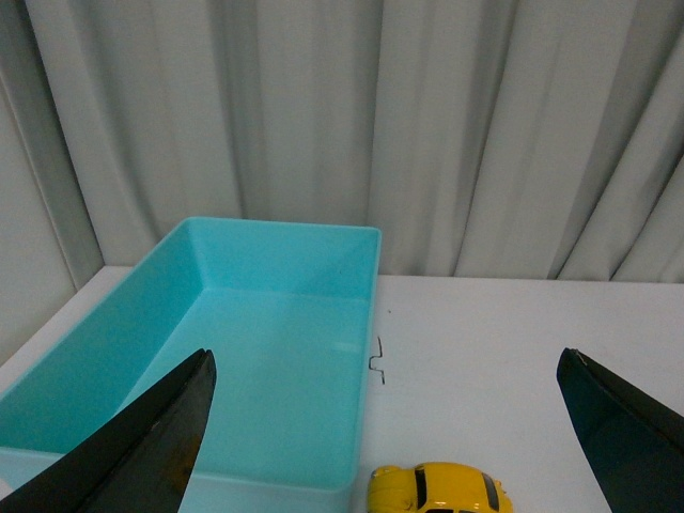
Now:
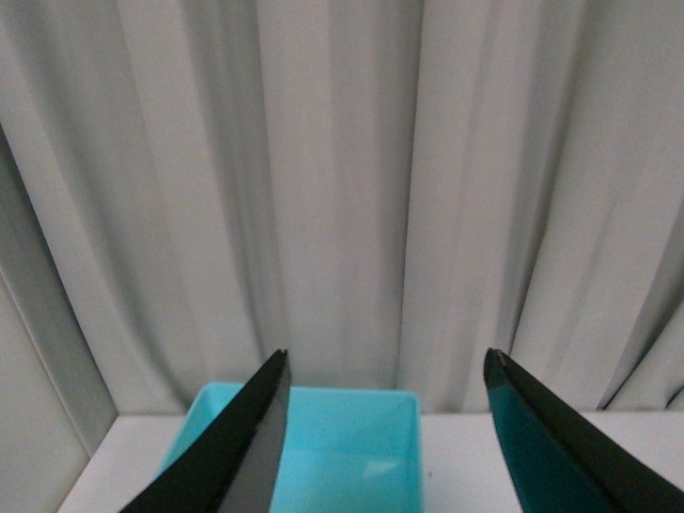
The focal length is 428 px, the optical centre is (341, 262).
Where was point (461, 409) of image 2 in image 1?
[424, 272]
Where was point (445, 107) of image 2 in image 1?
out of view
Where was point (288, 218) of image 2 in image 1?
[269, 47]
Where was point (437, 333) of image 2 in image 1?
[403, 183]
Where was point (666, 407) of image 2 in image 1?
[610, 279]
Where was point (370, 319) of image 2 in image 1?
[342, 164]
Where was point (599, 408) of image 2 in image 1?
[550, 277]
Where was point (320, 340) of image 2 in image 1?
[295, 185]
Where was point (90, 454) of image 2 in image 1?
[77, 288]
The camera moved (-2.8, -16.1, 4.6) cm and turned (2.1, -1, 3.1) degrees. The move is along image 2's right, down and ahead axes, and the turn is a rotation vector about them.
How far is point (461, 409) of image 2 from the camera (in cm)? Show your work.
Match in image 1: (424, 272)
Lens distortion: small
Without the rotation = (424, 272) rotated by (-2.1, 1, -3.1) degrees = (433, 283)
Parallax in y = 283 - 409 = -126 px
Pixels from centre = 283 - 262 = 21 px
Depth = (focal length * move down - pixels from centre * move ahead) / parallax = (428 * (-16.1) - 21 * 4.6) / (-126) = (-6890.8 - 96.6) / (-126) = -6987.4 / (-126) = 55.5 cm
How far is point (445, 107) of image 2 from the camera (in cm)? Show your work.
Match in image 1: out of view, so can't triangulate
Depth: about 34.3 cm
